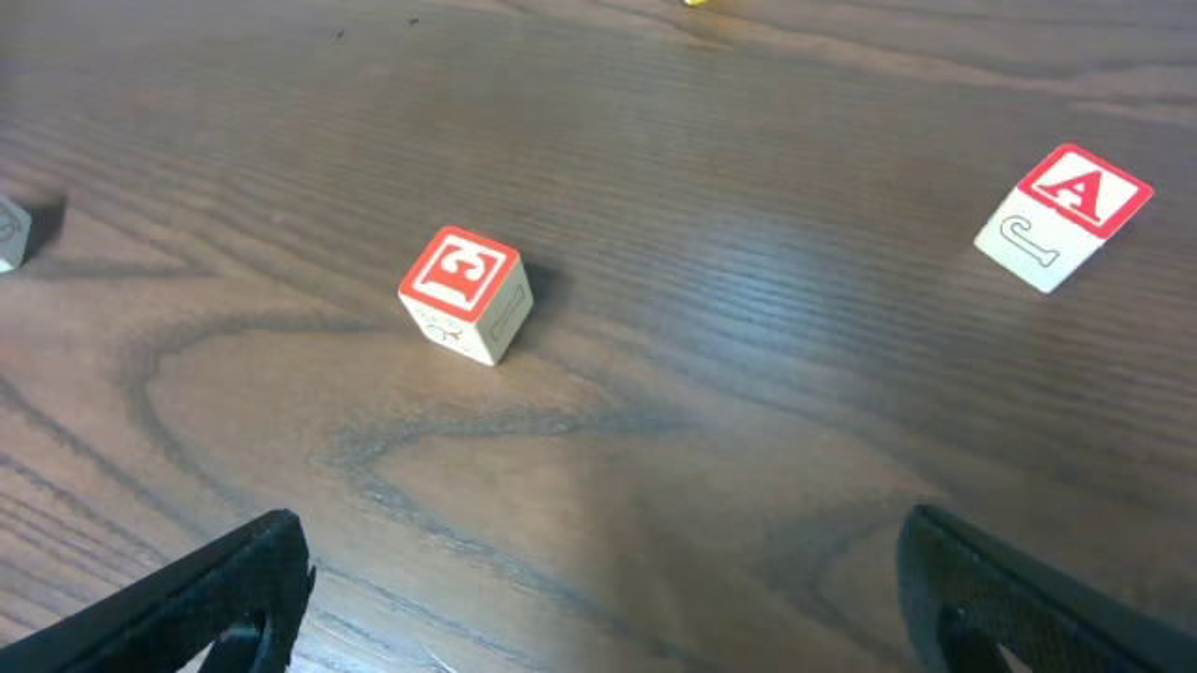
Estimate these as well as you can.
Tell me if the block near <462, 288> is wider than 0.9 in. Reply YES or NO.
YES
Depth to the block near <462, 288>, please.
19.0 cm
